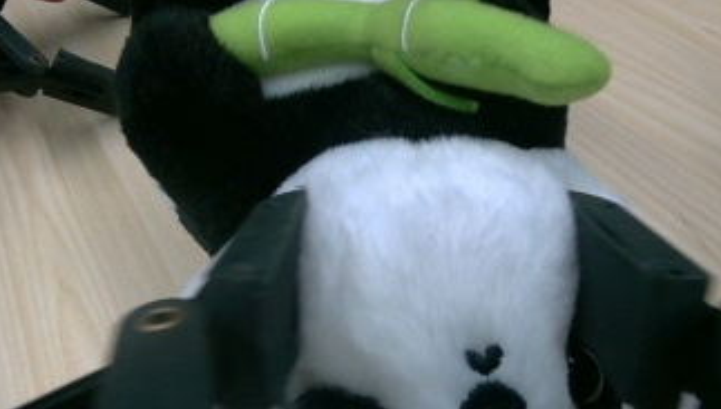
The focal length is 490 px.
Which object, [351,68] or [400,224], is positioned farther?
[351,68]

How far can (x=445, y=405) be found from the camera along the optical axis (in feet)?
0.258

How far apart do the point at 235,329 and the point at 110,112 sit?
239mm

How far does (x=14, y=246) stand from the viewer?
0.228 meters

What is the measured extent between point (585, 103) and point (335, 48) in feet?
0.615

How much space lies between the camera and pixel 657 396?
69 mm

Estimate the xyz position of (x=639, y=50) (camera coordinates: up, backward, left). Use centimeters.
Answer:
(9.0, -27.0, -16.3)

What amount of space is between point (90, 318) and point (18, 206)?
0.079 meters

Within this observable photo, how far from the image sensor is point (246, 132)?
0.118 m

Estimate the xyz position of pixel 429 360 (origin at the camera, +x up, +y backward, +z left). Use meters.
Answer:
(-0.025, -0.079, -0.011)

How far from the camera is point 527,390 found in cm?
7.9

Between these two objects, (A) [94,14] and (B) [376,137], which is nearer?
(B) [376,137]

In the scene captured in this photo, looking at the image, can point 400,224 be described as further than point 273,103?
No

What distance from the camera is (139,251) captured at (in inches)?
8.71

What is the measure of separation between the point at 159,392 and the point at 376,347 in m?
0.037

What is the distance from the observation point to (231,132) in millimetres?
115

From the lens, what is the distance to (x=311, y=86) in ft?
0.385

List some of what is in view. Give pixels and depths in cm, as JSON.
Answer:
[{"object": "bamboo stalk", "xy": [423, 36], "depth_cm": 10.0}]
